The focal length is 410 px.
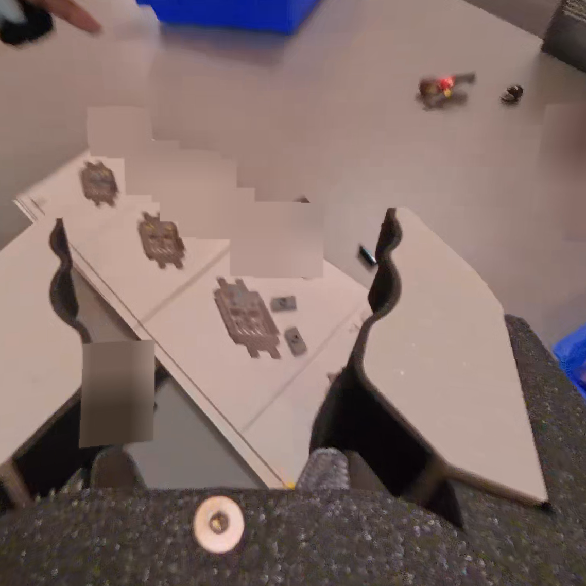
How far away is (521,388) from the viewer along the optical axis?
80 millimetres

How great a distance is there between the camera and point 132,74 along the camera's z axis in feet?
1.351

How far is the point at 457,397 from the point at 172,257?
0.254 metres

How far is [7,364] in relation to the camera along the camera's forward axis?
69 millimetres

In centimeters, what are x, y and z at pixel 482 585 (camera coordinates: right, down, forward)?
(1.9, 3.1, 5.3)

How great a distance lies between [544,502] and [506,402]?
1.5 centimetres

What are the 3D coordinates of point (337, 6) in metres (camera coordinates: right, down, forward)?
(0.050, -0.338, 0.460)

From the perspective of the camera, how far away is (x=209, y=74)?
0.406 meters

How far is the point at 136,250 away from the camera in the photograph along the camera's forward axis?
0.301 metres

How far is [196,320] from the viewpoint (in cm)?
27.2

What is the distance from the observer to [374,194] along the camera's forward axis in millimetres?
325

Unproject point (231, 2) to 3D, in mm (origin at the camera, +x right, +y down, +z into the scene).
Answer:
(-65, -308, 396)

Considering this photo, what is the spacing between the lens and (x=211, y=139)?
1.173 feet

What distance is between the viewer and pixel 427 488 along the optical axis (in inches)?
2.73
